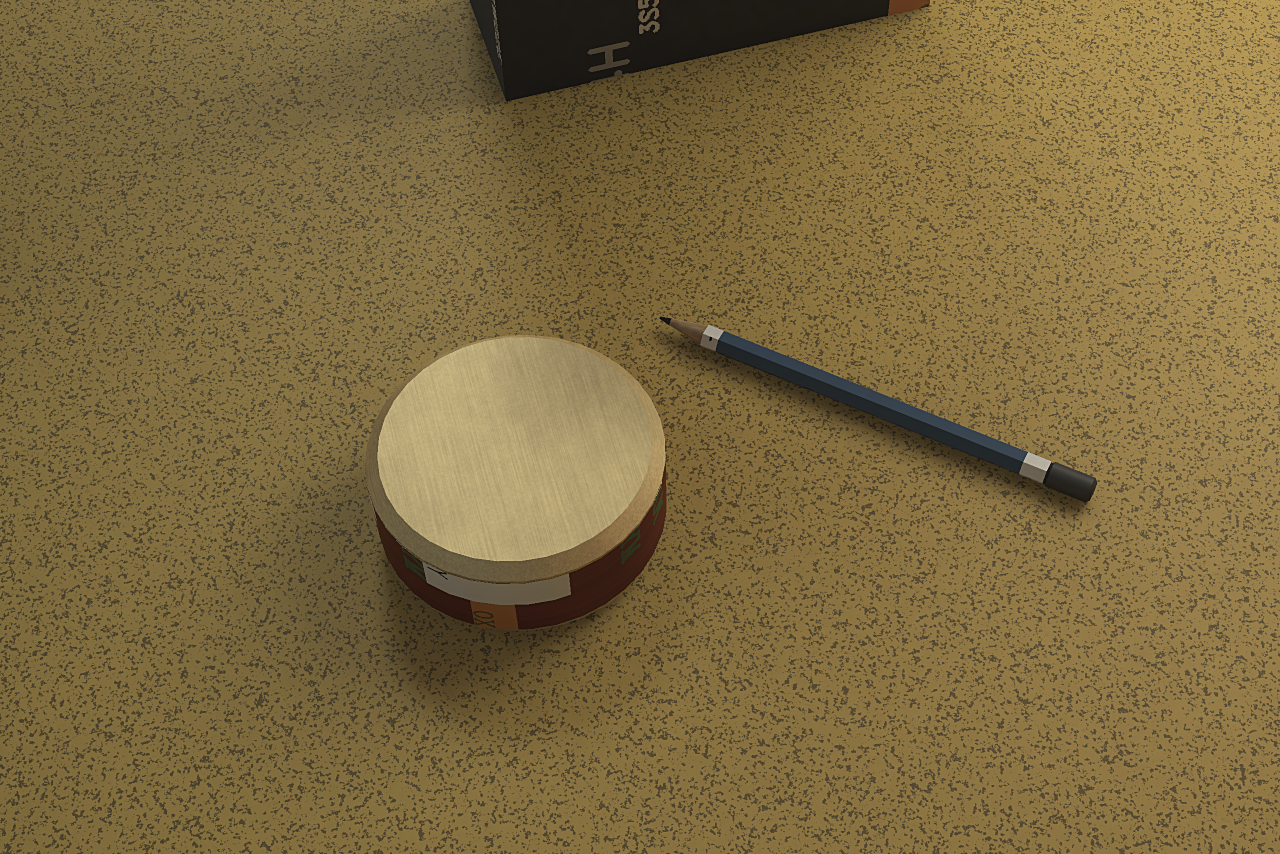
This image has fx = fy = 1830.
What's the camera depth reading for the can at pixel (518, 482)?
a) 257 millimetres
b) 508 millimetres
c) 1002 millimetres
b
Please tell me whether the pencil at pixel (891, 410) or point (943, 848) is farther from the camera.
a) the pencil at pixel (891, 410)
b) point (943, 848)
a
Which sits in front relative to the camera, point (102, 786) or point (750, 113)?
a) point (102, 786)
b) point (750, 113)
a
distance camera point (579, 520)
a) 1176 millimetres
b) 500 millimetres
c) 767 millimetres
b
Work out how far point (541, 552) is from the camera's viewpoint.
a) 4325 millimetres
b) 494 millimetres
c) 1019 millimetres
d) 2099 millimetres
b
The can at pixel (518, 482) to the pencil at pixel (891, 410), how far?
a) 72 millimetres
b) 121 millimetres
b
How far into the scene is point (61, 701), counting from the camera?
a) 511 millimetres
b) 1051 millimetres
a
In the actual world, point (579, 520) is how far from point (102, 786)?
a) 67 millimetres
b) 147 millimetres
b
